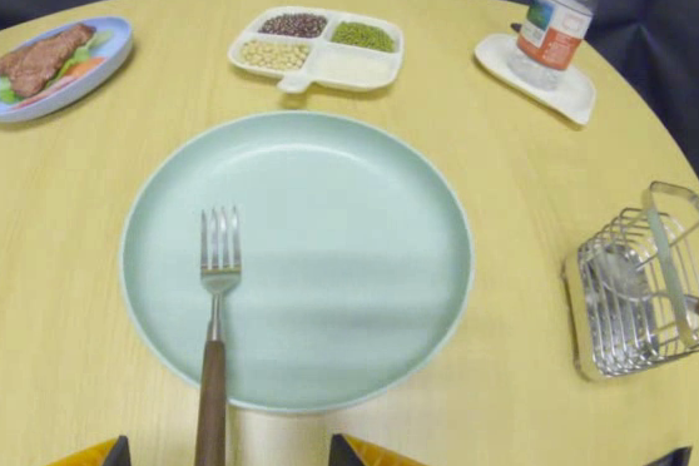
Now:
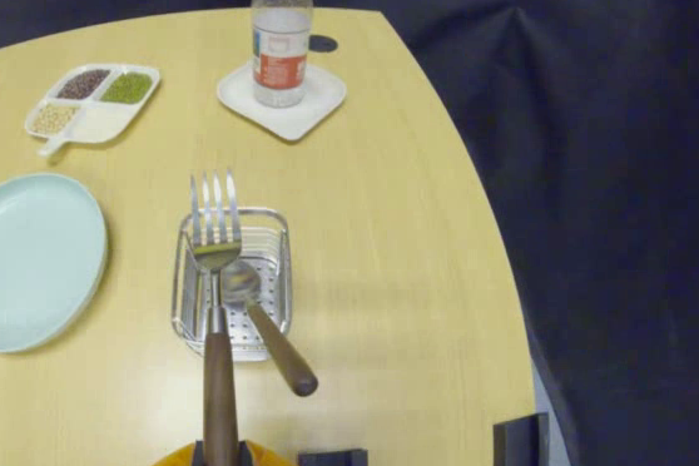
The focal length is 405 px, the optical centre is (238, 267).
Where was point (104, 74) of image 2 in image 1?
[320, 19]
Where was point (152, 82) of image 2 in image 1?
[391, 35]
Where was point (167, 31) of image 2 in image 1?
out of view
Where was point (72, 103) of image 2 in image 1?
[294, 40]
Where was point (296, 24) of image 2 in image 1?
[585, 5]
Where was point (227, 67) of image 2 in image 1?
[460, 37]
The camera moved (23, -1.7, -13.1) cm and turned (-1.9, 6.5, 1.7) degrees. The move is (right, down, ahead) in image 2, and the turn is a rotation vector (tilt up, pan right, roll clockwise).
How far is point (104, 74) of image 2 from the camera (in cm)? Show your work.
Match in image 1: (320, 19)
Lens distortion: too large to triangulate
Depth: about 48.6 cm
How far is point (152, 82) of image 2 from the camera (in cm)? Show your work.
Match in image 1: (391, 35)
Lens distortion: too large to triangulate
Depth: about 47.3 cm
